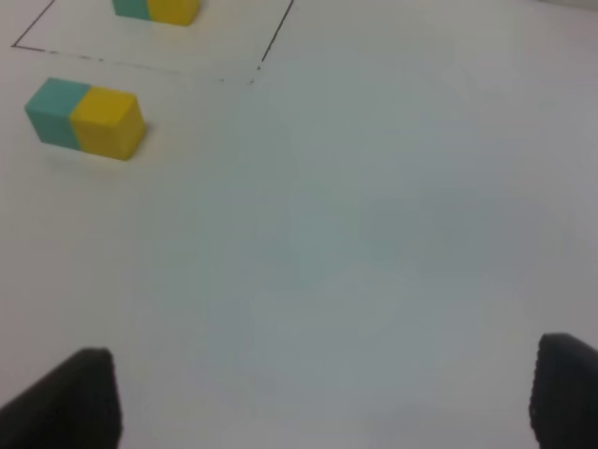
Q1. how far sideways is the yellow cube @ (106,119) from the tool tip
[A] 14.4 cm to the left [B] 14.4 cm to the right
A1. [A] 14.4 cm to the left

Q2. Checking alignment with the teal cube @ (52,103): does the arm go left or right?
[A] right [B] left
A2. [B] left

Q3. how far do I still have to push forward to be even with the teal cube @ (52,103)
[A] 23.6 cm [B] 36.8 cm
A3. [B] 36.8 cm

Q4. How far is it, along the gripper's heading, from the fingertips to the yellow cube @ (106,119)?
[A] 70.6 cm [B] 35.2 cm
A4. [B] 35.2 cm

